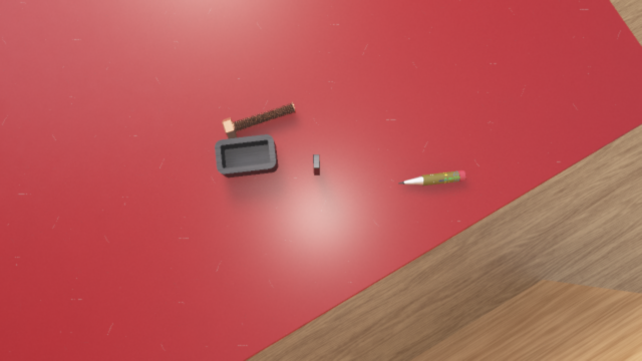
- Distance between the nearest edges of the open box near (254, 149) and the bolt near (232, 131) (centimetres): 0.4cm
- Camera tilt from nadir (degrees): 8°
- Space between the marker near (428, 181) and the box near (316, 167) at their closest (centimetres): 10.3cm
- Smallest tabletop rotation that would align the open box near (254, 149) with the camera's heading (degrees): 83°
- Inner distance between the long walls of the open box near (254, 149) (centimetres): 3.0cm
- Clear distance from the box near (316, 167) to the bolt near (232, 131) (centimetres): 6.9cm
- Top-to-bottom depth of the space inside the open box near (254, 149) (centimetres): 2.9cm
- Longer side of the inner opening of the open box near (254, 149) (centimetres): 6.1cm
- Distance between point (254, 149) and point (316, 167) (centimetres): 10.4cm
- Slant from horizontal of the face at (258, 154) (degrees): 0°
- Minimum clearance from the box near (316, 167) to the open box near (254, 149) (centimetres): 4.7cm
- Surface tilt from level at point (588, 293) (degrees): 90°
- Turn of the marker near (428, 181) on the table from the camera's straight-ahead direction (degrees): 83°
